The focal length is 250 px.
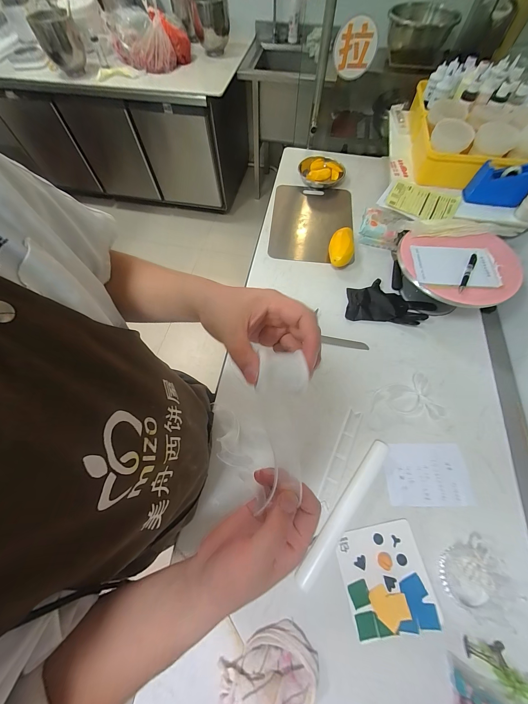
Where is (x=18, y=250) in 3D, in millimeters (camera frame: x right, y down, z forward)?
(-184, -76, 184)

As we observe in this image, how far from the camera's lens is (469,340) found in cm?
70.0

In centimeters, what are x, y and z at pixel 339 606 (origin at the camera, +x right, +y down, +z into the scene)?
(14.4, 48.7, 47.0)

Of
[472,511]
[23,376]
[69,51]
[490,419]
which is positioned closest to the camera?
[23,376]

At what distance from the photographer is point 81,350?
8.50 inches

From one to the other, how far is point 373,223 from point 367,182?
0.319 m

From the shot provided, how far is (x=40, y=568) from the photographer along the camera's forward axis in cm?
17.5

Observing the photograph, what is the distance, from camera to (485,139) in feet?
2.280

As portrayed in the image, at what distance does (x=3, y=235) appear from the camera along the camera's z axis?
0.176m

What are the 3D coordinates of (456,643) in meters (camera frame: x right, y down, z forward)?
(0.348, 0.526, 0.443)

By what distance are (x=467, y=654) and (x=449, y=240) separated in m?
0.883

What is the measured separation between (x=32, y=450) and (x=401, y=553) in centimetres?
65.3

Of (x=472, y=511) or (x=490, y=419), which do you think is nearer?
(x=472, y=511)

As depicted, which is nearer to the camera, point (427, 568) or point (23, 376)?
point (23, 376)

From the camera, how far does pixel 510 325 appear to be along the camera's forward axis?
725 millimetres

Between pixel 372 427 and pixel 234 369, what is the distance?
0.379 metres

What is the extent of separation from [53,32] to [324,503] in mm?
2870

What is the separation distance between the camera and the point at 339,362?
68.0cm

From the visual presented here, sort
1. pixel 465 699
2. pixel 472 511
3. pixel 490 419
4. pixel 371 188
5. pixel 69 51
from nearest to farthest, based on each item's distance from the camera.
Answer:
pixel 465 699 → pixel 472 511 → pixel 490 419 → pixel 371 188 → pixel 69 51

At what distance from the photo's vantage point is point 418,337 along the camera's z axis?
706mm

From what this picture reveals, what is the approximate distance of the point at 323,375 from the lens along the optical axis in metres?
0.666

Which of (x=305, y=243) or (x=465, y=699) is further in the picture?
(x=305, y=243)

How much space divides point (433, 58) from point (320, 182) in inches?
56.65
